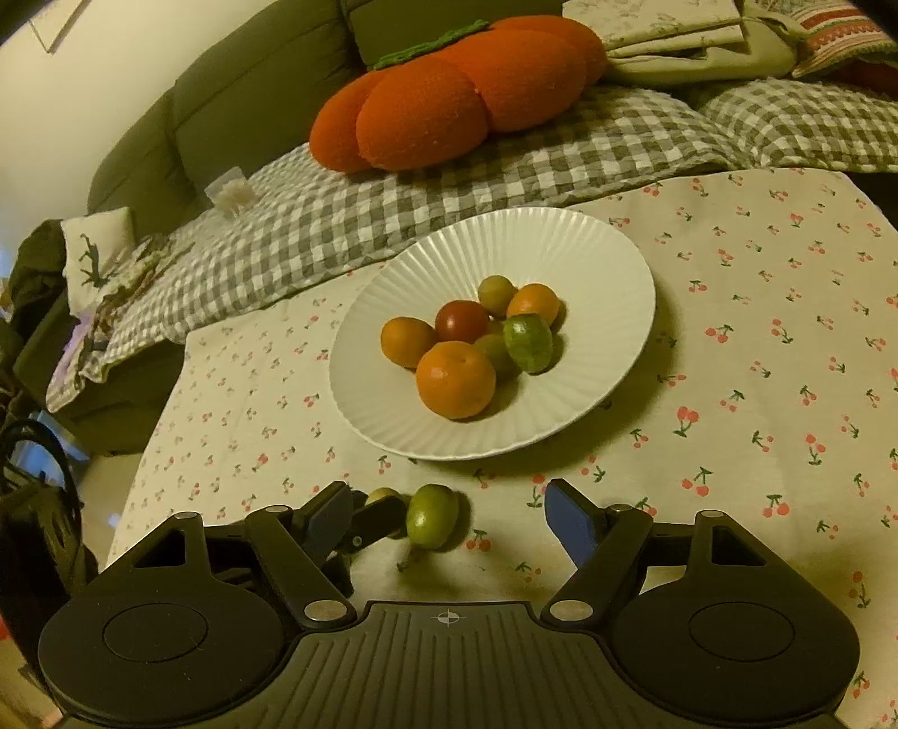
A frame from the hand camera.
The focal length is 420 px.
**Question:** Hey, how wide's the green fruit near (431, 517)?
**Answer:** Approximately 2.5 cm

**Question:** Which of these is closer to the viewer: the white ribbed plate near (590, 264) or the green fruit near (431, 517)?
**Answer:** The green fruit

**Question:** What distance is the red tomato near (459, 320) from the camera at?
**Answer:** Approximately 26.2 cm

